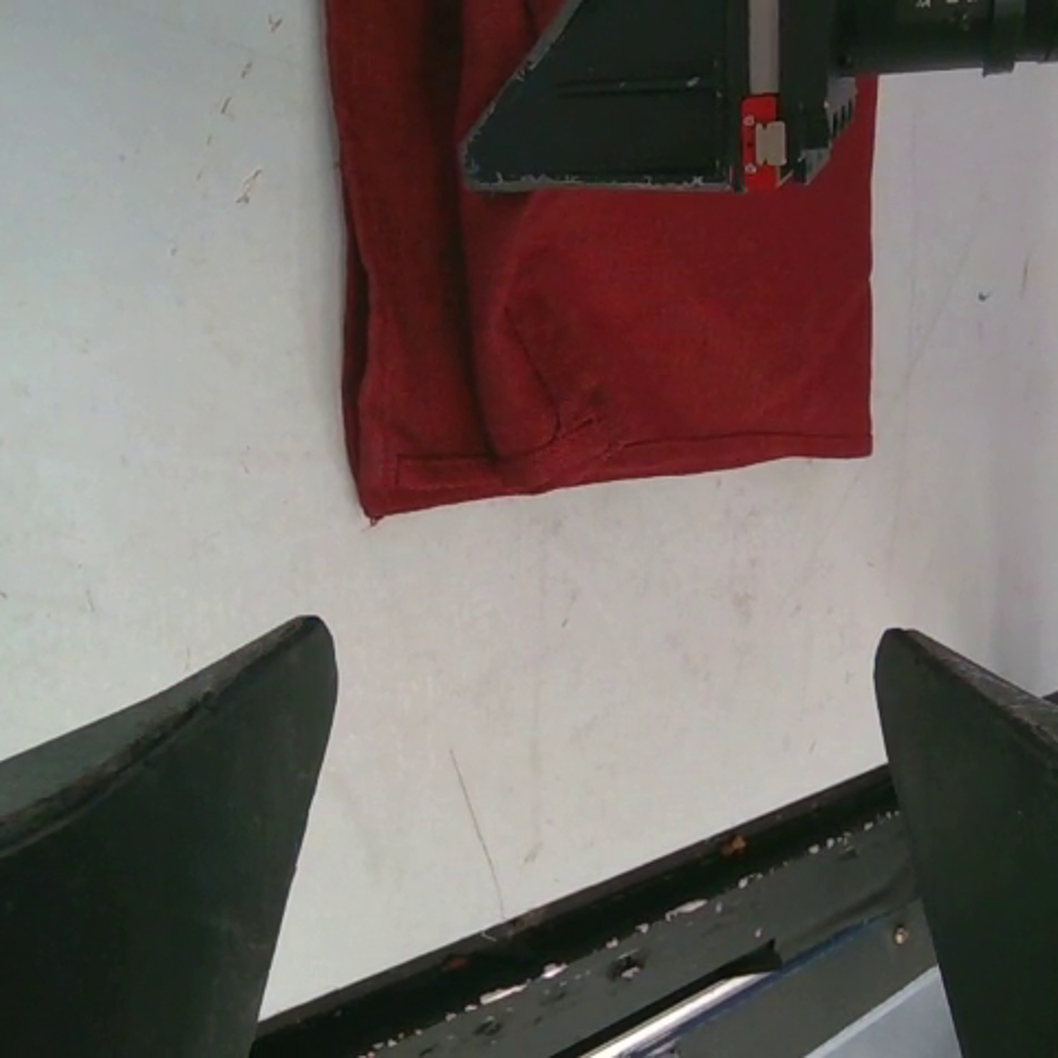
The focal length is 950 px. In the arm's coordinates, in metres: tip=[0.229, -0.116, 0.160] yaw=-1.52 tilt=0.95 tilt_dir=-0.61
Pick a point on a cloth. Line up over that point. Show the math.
Cloth: pixel (600, 336)
Spot straight below the gripper: (245, 523)
Gap right in the image ≈ 0.126 m
Gap up in the image ≈ 0.053 m
Image right, in the arm's axes = (cos(yaw), sin(yaw)) = (cos(-1.52), sin(-1.52)) = (0.051, -0.999)
Image up, in the arm's axes = (-sin(yaw), cos(yaw)) = (0.999, 0.051)
Move = gap right * image right + gap up * image up = 0.126 * (0.051, -0.999) + 0.053 * (0.999, 0.051) = (0.059, -0.123) m
New position = tip + move = (0.229, -0.116) + (0.059, -0.123) = (0.288, -0.239) m
Length of the move = sqrt(0.059^2 + (-0.123)^2) = 0.136 m
Lined up to begin with (within 0.02 m)? 0.136 >= 0.02, so no
